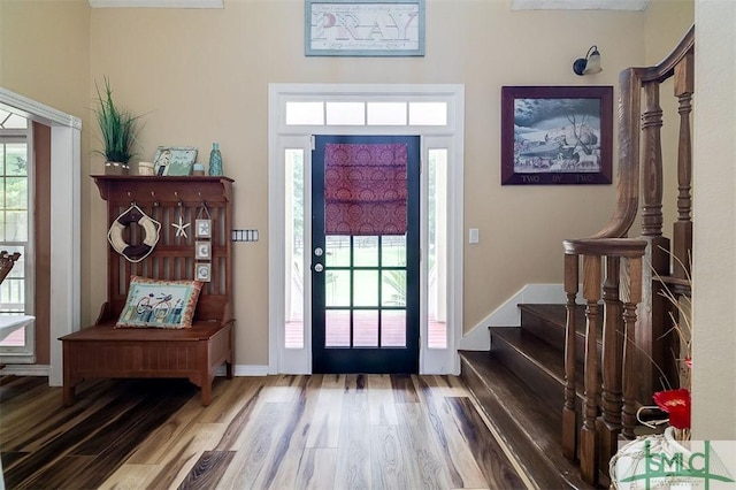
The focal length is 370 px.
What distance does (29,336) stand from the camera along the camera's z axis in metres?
3.13

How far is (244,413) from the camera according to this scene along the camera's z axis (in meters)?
2.51

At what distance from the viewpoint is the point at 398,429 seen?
2285 millimetres

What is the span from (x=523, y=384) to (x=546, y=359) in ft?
0.78

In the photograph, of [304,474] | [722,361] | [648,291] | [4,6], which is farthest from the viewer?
[4,6]

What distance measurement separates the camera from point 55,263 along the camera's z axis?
9.55ft

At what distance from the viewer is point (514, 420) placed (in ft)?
6.49

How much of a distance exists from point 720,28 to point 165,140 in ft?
11.2

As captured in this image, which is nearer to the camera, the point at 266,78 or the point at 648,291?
the point at 648,291

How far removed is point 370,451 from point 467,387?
1135 mm

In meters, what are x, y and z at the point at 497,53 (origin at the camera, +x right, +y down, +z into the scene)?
(1.09, -1.61, 3.12)

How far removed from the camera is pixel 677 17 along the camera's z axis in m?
2.88

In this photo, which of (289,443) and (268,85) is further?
(268,85)

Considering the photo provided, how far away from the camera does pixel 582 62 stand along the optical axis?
3.06 meters

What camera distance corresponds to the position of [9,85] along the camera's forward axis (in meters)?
2.42

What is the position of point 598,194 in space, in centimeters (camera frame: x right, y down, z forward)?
(197, -43, 316)

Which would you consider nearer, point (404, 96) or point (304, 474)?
point (304, 474)

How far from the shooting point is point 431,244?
320 centimetres

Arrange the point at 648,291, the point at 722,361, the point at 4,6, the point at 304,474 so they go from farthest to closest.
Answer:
1. the point at 4,6
2. the point at 304,474
3. the point at 648,291
4. the point at 722,361

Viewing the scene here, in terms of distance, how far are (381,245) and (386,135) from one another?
932 millimetres

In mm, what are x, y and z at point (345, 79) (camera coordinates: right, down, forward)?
(-188, -1386, 3109)

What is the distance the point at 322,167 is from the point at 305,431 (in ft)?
6.54

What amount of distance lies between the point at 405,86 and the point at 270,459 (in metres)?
2.84
